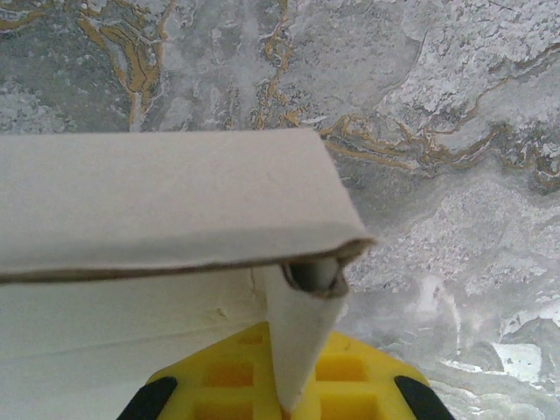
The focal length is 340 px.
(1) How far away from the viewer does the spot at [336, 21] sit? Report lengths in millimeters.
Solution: Approx. 129 mm.
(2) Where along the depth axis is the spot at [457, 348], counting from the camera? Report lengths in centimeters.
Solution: Approx. 16.1 cm.
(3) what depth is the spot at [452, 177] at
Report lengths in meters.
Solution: Approx. 0.149 m.
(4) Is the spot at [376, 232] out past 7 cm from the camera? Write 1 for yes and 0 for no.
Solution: 1
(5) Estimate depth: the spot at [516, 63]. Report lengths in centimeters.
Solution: Approx. 15.1 cm.
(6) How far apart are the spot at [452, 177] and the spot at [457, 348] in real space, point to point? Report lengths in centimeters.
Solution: Approx. 8.2 cm.
